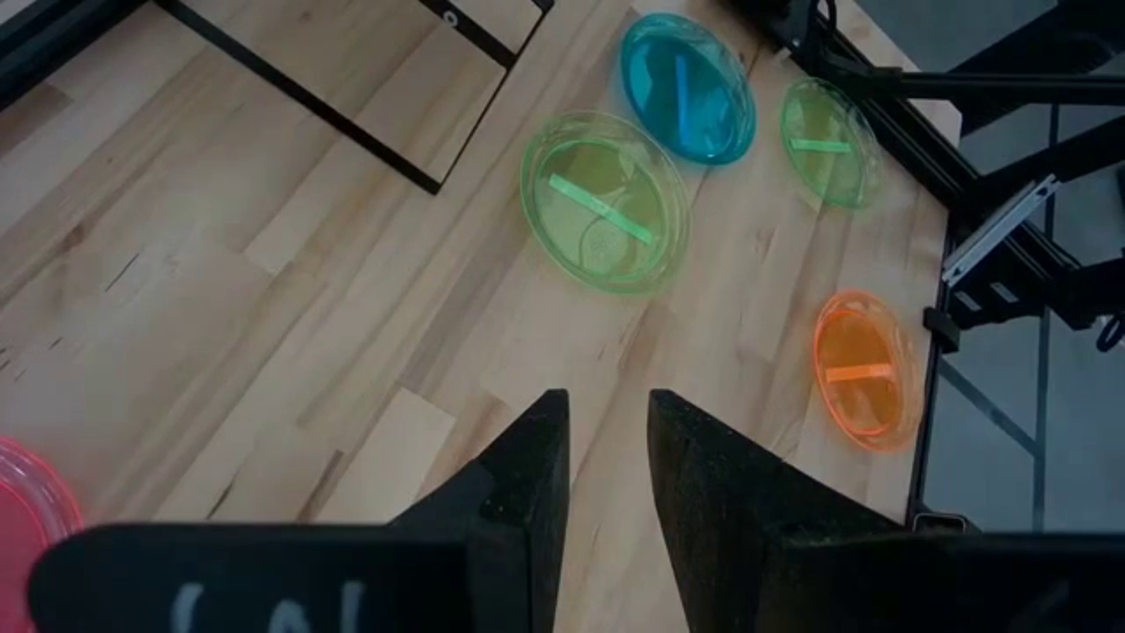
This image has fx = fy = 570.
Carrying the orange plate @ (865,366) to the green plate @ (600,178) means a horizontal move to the left in the frame.
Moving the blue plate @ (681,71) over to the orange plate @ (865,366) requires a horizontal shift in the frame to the right.
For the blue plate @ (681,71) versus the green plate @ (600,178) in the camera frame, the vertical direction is up.
